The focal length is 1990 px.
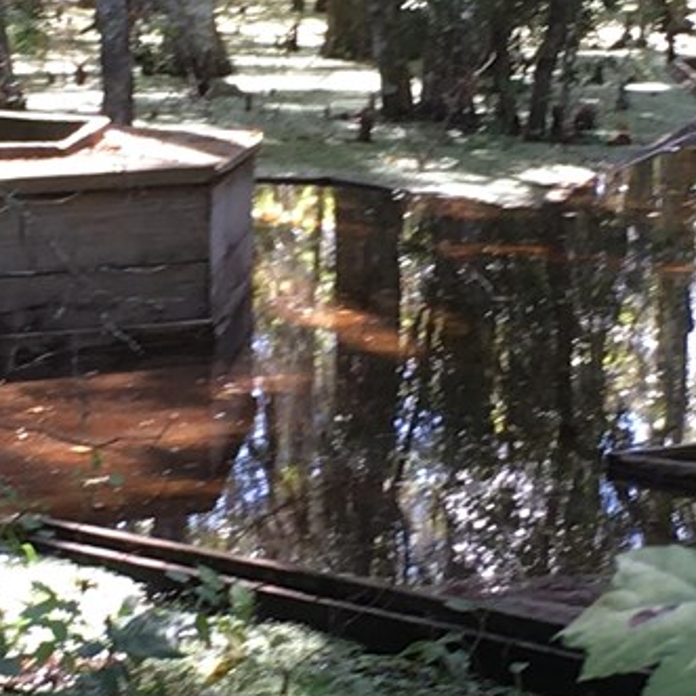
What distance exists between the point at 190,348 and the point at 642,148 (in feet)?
23.5

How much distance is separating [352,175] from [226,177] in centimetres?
446

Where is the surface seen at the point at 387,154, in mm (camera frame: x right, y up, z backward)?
(284, 1379, -14219)

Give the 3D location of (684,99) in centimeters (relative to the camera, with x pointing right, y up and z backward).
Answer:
(305, 226, -1828)

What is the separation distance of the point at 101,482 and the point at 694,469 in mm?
1976

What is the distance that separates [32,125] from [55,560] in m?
5.16

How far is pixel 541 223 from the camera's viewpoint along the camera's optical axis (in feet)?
39.3

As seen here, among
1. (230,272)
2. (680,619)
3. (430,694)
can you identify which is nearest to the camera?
(680,619)

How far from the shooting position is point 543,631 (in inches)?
170

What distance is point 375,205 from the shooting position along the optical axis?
1250 cm

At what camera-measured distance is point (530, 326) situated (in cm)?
950

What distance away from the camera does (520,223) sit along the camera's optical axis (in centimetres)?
1196

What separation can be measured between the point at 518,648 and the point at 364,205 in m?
8.39

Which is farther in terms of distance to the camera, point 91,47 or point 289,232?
point 91,47

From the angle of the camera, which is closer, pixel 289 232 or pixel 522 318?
pixel 522 318

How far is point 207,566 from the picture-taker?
16.5 feet

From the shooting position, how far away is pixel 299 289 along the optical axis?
1018 cm

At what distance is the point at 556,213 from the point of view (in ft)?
40.6

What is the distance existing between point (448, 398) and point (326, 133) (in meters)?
7.08

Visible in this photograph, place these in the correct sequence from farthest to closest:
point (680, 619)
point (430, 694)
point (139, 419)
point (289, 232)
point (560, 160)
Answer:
point (560, 160), point (289, 232), point (139, 419), point (430, 694), point (680, 619)

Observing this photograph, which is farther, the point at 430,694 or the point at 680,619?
the point at 430,694

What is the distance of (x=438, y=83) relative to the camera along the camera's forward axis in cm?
1543

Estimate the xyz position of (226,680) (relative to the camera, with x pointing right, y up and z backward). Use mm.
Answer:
(-267, -727, -4372)
